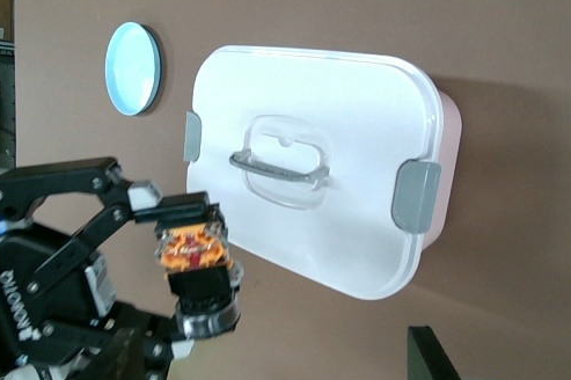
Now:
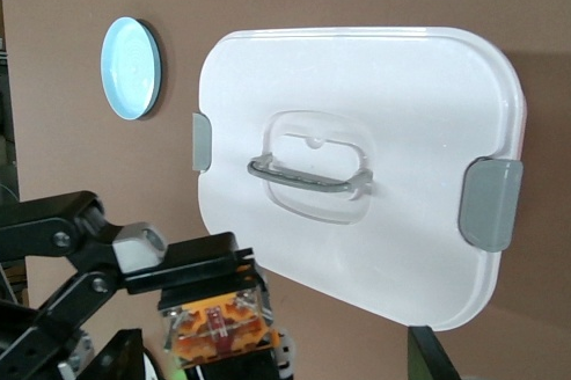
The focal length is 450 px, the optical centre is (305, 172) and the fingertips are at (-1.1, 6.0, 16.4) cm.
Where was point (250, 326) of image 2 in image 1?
[213, 249]
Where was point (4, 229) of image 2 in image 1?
[60, 175]
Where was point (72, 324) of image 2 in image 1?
[96, 241]
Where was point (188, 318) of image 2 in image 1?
[173, 240]
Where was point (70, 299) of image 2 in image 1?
[98, 223]
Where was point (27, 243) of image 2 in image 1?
[75, 184]
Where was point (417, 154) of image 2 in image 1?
[363, 155]
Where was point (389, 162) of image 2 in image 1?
[342, 160]
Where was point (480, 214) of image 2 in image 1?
[407, 204]
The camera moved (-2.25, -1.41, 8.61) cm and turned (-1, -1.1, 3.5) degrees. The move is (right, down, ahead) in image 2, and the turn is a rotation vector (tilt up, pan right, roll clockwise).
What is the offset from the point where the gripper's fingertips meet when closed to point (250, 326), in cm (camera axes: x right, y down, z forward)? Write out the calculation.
Match in image 1: (213, 249)
Lens distortion: small
With the camera's turn undone = (213, 249) rotated by (1, 1.1, -3.5) degrees = (227, 246)
Disparity in y = 246 - 326 = -80 px
Pixels from centre = 246 - 172 = 74 px
Depth = (focal length × move down - pixels from centre × move ahead) / disparity = (450 × (-1.41) - 74 × 8.61) / (-80) = (-634.5 - 637.14) / (-80) = -1271.64 / (-80) = 15.9 cm
Right of the camera = (x - centre x) × depth / focal length = (250 - 305) × 15.9 / 450 = -1.9 cm
Down from the camera = (y - centre y) × depth / focal length = (326 - 172) × 15.9 / 450 = 5.4 cm
Offset = (right, down, depth) - fingertips = (-1.9, 5.4, 15.9) - (-1.1, 6.0, 16.4) = (-0.8, -0.6, -0.5) cm
Between the fingers? yes
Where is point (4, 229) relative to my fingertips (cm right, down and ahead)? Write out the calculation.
Match in image 1: (60, 175)
Lens distortion: small
With the camera's turn undone = (60, 175) rotated by (1, 1.1, -3.5) degrees = (72, 182)
Disparity in x = 72 - 4 = 68 px
Pixels from centre = 72 - 305 = -233 px
Depth = (focal length × move right - pixels from centre × move ahead) / disparity = (450 × (-2.25) - (-233) × 8.61) / 68 = (-1012.5 - (-2006.13)) / 68 = 993.63 / 68 = 14.6 cm
Right of the camera ≈ -9.9 cm
Down from the camera ≈ 1.9 cm
Offset = (right, down, depth) - fingertips = (-9.9, 1.9, 14.6) - (-1.1, 6.0, 16.4) = (-8.8, -4.1, -1.8) cm
Between the fingers? no
